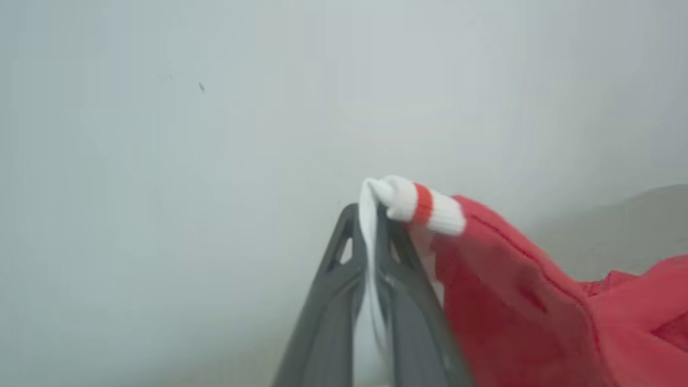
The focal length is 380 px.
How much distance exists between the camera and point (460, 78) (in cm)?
55.1

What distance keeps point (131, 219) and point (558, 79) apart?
0.672 meters

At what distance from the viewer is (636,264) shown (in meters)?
0.400

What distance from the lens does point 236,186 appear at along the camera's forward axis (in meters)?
0.484

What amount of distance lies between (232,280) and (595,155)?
673 millimetres

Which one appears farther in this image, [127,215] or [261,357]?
[127,215]

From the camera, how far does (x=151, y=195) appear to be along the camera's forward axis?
45.4cm

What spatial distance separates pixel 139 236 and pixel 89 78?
7.41 inches

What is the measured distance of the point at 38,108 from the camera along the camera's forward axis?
0.397m

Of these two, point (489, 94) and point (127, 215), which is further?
point (489, 94)

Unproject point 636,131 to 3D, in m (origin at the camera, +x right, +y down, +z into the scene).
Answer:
(0.568, -0.122, 0.699)

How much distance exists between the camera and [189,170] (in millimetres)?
461

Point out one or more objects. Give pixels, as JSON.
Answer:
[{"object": "garment", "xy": [553, 327]}, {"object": "white hem", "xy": [413, 202]}]

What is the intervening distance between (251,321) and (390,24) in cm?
45.6

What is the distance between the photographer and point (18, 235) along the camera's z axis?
0.416m

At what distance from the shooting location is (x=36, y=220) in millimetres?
419

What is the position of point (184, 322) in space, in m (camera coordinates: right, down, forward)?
(-0.218, 0.177, 0.504)

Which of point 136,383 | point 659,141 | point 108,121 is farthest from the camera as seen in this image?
point 659,141
